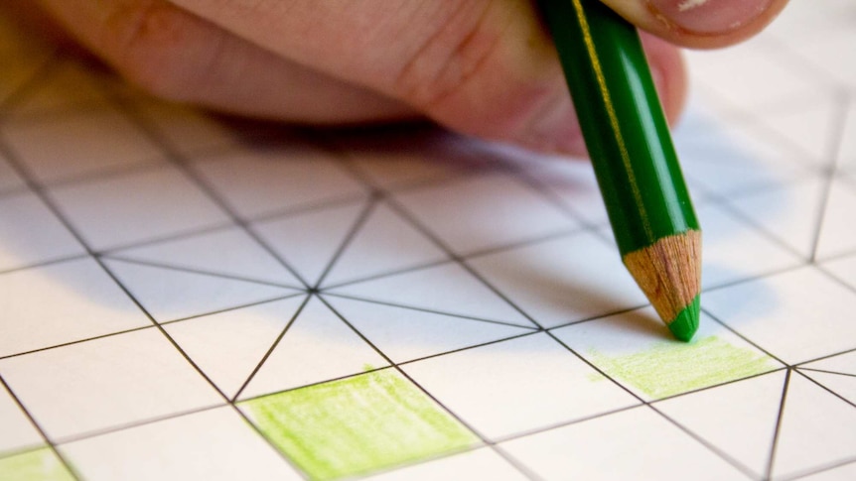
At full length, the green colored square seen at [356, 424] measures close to 1.9 centimetres.
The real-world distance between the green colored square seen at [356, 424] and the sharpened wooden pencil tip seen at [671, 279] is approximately 3.3 centimetres.
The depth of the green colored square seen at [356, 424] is 13.2 centimetres.
